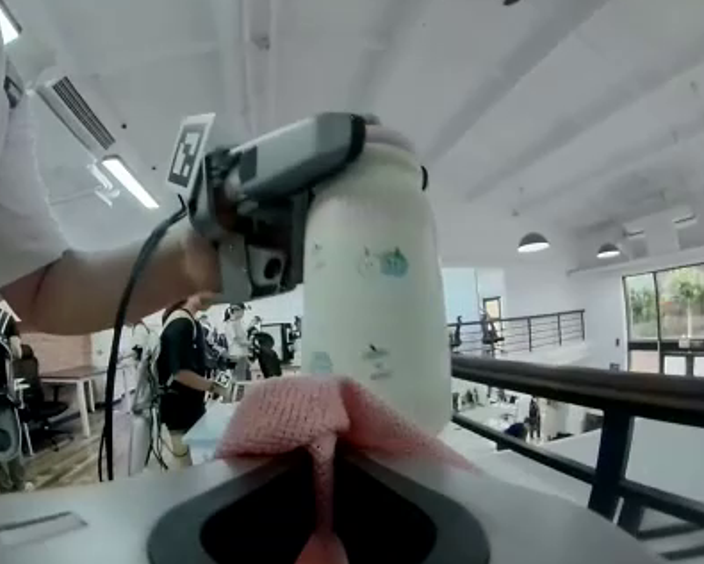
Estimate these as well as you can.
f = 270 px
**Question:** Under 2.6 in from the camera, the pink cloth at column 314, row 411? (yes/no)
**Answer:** No

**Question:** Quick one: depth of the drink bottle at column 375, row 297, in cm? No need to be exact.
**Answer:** 11 cm

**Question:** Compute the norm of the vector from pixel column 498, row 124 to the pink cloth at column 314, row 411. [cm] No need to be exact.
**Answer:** 445 cm

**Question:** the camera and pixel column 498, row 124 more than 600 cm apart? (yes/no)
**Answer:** No

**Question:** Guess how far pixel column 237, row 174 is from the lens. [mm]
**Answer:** 162 mm

